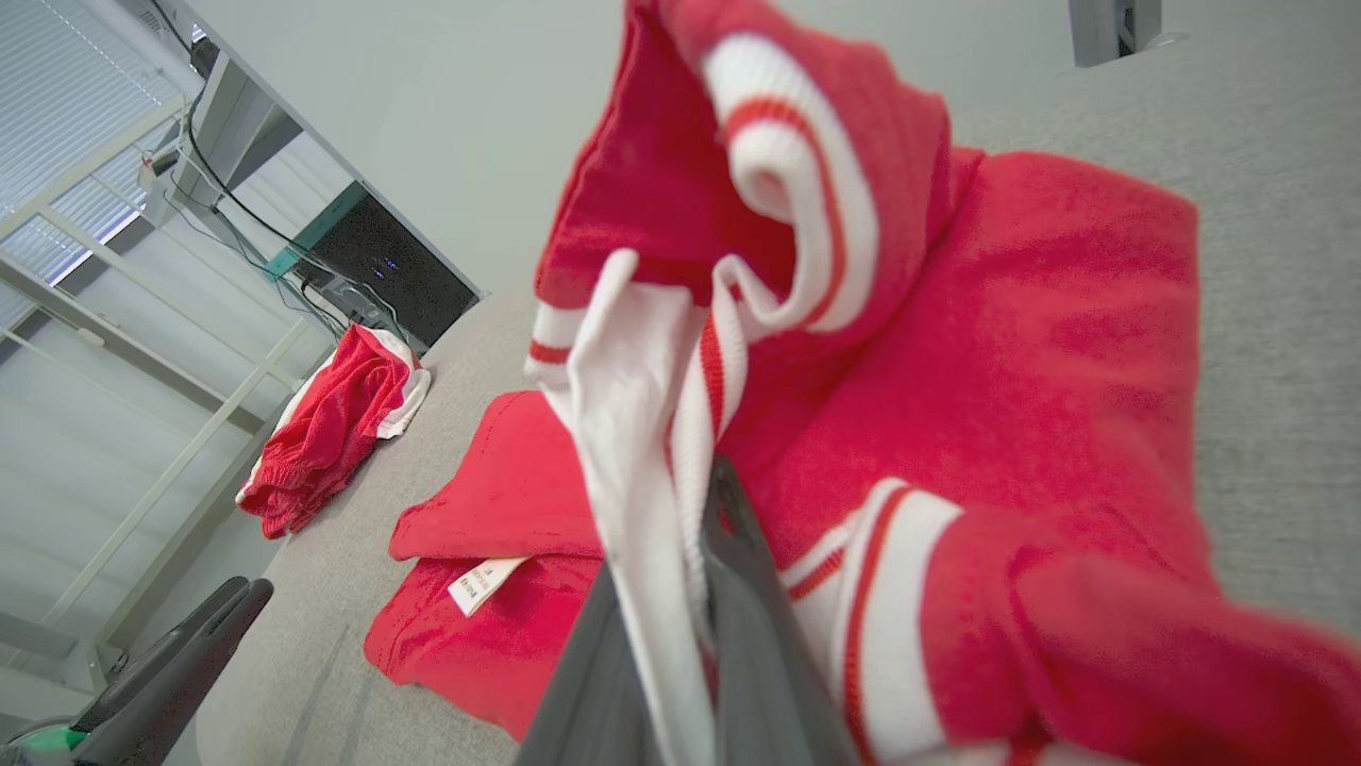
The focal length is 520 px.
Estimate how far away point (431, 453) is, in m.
0.367
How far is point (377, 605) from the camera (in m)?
0.279
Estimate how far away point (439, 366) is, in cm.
50.9
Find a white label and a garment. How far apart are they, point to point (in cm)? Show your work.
White label: at (474, 586), depth ~ 19.2 cm
Garment: at (352, 408), depth ~ 41.7 cm
Difference across the image ~ 19.5 cm
Depth difference = 41.7 - 19.2 = 22.5 cm
Total distance = sqrt(difference across the image**2 + depth difference**2) = sqrt(19.5**2 + 22.5**2) = 29.8 cm
